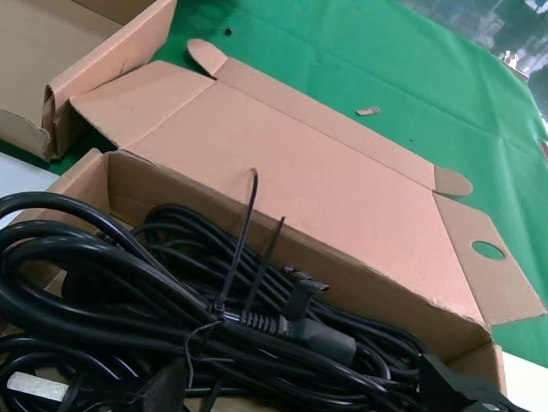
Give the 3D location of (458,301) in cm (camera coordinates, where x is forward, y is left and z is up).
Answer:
(23.6, -11.3, -5.8)

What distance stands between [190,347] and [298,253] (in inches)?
3.20

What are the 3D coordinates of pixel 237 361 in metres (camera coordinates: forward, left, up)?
(0.181, 0.017, -0.072)

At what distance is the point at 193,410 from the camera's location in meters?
0.194

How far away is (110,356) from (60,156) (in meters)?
0.143

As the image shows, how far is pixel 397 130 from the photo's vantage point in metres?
0.430

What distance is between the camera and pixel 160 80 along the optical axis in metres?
0.291

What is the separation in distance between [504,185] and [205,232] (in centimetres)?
38.4

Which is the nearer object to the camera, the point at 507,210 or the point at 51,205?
the point at 51,205

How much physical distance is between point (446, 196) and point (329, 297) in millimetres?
202

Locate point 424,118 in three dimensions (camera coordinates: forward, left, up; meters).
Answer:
(0.470, -0.183, 0.106)

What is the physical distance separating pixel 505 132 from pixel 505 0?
205.97 inches

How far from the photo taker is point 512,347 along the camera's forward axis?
12.17 inches

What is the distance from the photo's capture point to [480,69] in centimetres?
63.3

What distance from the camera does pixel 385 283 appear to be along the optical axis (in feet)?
0.734

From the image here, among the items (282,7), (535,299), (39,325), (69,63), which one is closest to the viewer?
(39,325)

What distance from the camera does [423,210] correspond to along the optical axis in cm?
31.3

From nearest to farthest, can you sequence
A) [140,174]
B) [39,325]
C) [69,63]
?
[39,325] < [140,174] < [69,63]

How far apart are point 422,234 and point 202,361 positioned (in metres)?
0.181

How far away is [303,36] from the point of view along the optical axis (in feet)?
1.561

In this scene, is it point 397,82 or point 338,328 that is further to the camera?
point 397,82

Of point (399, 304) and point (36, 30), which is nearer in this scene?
point (399, 304)

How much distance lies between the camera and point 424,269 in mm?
247
